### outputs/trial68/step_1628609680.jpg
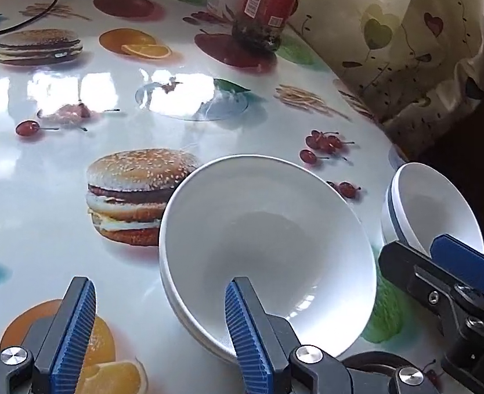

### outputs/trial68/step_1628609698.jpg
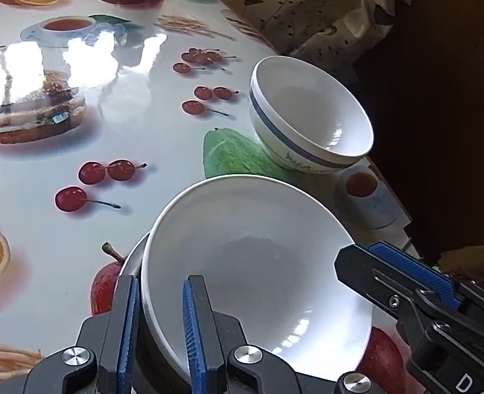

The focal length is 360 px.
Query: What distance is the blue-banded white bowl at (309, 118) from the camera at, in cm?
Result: approx. 31.3 centimetres
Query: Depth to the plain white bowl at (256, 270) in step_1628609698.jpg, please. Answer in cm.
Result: approx. 16.5 centimetres
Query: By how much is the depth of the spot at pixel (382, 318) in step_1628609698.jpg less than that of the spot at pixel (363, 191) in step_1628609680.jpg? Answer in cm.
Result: 7.4 centimetres
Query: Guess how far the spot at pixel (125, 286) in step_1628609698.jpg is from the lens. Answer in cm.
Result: approx. 10.7 centimetres
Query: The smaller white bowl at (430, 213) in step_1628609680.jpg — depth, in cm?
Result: approx. 29.0 centimetres
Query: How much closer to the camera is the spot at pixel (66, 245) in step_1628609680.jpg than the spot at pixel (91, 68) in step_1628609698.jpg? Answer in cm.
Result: 8.6 centimetres
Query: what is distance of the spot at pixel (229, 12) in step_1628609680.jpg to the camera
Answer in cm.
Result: approx. 44.7 centimetres
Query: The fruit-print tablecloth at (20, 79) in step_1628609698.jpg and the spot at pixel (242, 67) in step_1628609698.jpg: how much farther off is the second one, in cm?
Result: approx. 12.9 centimetres
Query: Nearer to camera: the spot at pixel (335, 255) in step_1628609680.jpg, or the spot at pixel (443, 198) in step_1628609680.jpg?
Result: the spot at pixel (335, 255) in step_1628609680.jpg
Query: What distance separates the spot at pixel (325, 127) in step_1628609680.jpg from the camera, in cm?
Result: approx. 37.3 centimetres
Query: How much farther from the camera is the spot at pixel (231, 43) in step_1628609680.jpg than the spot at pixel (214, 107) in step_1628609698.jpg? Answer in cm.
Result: 11.2 centimetres
